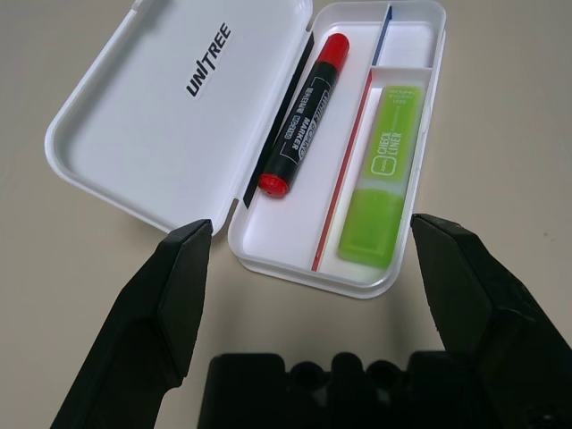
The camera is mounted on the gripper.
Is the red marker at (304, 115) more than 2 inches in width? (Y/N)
N.

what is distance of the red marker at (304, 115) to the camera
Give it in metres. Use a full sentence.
The camera sees the red marker at (304, 115) at a depth of 0.206 metres.

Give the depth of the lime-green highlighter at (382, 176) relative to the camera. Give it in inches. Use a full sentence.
In this image, the depth of the lime-green highlighter at (382, 176) is roughly 7.1 inches.

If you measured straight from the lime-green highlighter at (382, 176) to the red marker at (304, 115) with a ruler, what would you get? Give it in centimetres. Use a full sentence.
The actual distance between the lime-green highlighter at (382, 176) and the red marker at (304, 115) is close to 6.0 centimetres.

